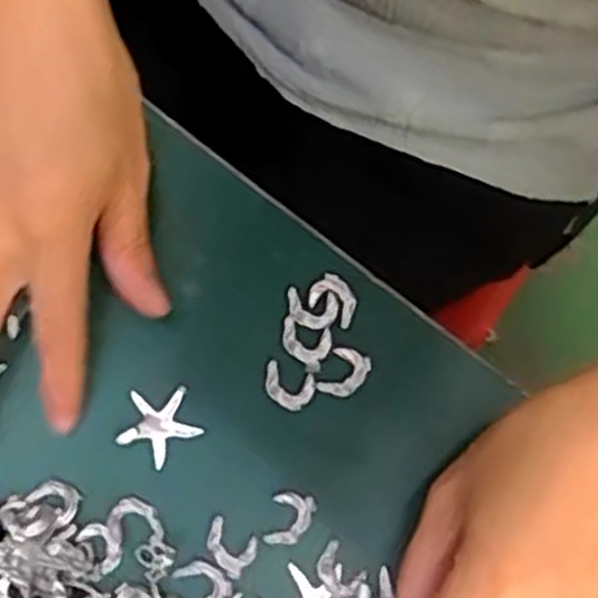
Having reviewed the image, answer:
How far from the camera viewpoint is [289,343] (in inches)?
12.91

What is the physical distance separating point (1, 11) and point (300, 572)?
0.703 feet

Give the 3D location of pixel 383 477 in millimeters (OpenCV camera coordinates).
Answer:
(30, 64, 323)

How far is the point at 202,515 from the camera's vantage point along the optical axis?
1.041ft

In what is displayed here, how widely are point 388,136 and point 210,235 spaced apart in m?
0.15

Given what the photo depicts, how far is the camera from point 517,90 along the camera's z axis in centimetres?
42.4

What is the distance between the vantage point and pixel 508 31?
0.38 meters

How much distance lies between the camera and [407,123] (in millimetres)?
431

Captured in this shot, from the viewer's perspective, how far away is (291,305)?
33.1cm

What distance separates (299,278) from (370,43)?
137mm

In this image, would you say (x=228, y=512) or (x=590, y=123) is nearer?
(x=228, y=512)

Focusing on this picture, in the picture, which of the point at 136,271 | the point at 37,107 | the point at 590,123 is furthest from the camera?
the point at 590,123

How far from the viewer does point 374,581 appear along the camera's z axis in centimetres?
31.4

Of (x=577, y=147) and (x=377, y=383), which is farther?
(x=577, y=147)

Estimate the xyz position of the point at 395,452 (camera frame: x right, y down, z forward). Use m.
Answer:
(0.035, 0.055, 0.325)

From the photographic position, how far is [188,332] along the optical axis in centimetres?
33.2

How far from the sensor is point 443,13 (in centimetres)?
36.9

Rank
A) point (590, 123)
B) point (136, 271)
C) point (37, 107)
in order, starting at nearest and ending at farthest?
point (37, 107)
point (136, 271)
point (590, 123)

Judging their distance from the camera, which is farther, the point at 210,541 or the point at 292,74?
the point at 292,74

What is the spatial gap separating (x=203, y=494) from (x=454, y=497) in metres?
0.09

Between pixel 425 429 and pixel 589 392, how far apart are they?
0.07 meters

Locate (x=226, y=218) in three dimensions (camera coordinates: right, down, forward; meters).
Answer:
(-0.028, -0.031, 0.340)
